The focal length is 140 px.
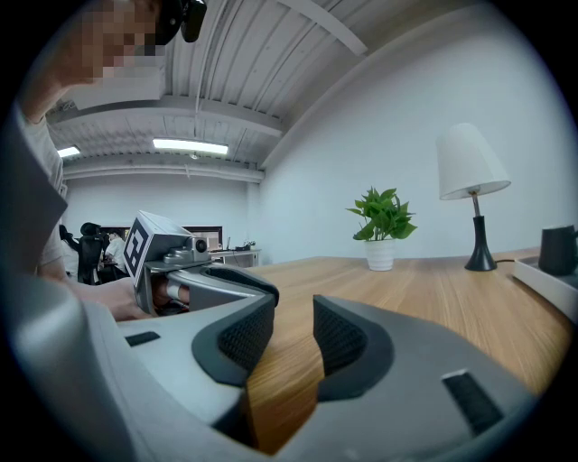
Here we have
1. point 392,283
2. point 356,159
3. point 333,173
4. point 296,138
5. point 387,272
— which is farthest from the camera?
point 296,138

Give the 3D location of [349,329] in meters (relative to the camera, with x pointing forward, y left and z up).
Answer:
(0.061, -0.032, -0.055)

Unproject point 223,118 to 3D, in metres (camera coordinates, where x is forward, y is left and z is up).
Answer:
(1.568, 0.980, 1.629)

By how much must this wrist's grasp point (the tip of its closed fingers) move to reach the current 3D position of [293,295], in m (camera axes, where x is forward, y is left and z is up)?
(0.177, -0.014, -0.095)

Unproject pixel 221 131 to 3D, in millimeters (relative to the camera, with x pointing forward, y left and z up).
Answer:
(2125, 1309, 1874)

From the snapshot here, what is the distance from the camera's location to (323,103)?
141.9 centimetres

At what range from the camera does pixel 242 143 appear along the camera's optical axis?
100.75 inches

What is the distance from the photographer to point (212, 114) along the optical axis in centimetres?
144.0

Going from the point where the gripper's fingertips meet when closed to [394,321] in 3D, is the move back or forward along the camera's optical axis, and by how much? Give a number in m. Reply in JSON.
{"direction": "back", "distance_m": 0.054}

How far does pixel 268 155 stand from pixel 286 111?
3.022 feet

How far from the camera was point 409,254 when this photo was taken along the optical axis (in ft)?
2.667

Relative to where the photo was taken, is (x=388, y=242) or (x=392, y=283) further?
(x=388, y=242)

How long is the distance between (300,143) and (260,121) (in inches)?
29.99

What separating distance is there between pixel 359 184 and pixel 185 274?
1360 mm

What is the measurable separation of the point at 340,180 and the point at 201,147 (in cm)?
212.8

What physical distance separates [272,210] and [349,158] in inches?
67.17

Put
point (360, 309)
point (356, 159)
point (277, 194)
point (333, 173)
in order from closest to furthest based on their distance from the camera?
point (360, 309) < point (356, 159) < point (333, 173) < point (277, 194)

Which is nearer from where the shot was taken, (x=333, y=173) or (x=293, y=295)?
(x=293, y=295)

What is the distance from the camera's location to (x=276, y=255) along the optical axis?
8.123 feet

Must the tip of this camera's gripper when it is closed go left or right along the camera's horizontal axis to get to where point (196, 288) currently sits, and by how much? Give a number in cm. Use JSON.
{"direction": "left", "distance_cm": 7.6}

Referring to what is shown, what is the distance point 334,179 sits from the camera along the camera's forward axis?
1.391m

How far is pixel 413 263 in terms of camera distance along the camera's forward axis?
1.294 ft

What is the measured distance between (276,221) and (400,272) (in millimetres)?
2208

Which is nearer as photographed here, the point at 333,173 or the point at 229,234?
the point at 333,173

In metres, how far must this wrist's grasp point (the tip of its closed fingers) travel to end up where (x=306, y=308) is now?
0.148

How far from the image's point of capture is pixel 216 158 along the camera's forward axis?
2.888 m

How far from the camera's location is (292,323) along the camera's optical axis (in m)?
0.176
